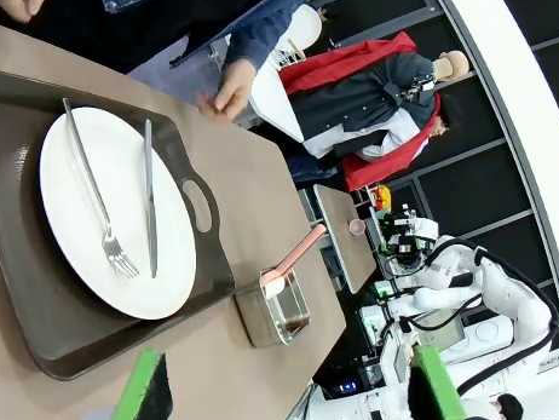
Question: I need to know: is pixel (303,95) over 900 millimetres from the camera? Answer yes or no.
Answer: Yes

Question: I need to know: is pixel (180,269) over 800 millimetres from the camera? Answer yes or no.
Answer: No

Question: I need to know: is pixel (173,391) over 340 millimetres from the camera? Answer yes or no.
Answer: Yes

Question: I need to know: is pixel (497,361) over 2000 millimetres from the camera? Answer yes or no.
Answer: No

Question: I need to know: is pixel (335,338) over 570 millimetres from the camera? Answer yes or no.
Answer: Yes

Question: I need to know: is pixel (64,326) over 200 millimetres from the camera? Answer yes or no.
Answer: Yes

